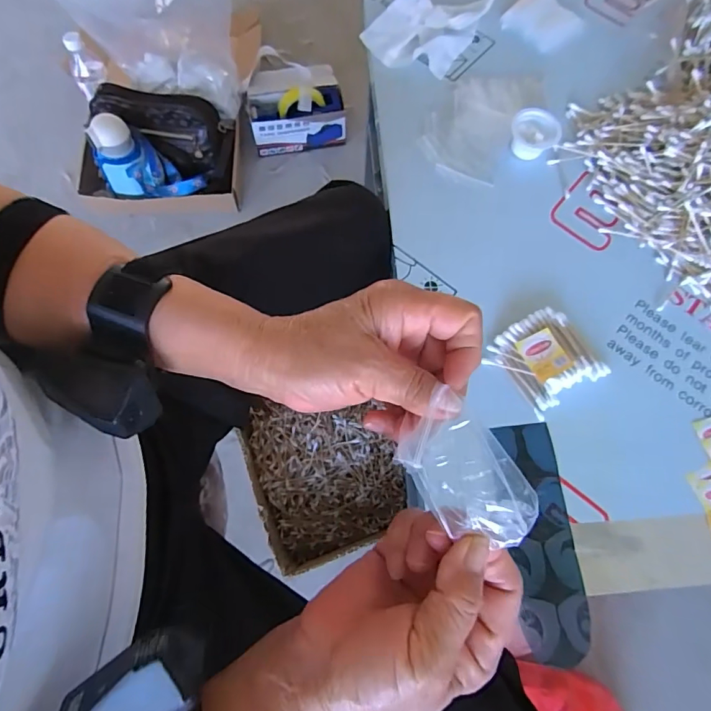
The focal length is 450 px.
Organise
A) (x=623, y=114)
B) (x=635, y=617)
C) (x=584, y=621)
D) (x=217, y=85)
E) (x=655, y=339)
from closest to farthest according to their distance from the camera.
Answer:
1. (x=584, y=621)
2. (x=655, y=339)
3. (x=623, y=114)
4. (x=635, y=617)
5. (x=217, y=85)

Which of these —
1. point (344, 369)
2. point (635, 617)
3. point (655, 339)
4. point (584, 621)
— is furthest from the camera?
point (635, 617)

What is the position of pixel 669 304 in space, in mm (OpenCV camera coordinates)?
(321, -53, 466)

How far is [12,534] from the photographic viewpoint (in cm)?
17.9

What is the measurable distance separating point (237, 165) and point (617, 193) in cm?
76.2

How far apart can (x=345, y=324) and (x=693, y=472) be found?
0.388m

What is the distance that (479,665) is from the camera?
20.8 centimetres

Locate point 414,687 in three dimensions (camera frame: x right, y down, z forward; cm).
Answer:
(2.4, 13.6, 18.7)

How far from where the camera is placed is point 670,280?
474 millimetres

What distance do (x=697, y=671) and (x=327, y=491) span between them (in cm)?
67.1

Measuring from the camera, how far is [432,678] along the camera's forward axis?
7.37 inches

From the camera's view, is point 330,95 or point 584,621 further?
point 330,95

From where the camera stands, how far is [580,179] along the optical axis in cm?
50.8

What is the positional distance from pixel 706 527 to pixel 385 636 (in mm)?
359

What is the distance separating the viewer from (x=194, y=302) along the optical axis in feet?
0.812

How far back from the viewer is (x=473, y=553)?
0.671 feet

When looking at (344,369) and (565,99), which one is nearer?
(344,369)

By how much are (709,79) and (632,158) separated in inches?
6.13

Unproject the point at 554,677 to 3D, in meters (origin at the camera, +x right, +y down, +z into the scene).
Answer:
(0.308, 0.498, 0.703)

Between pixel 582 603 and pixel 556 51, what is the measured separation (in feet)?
2.025

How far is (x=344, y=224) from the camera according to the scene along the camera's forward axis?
1.440ft

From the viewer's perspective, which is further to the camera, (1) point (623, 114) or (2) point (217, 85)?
(2) point (217, 85)

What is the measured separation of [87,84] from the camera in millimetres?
937
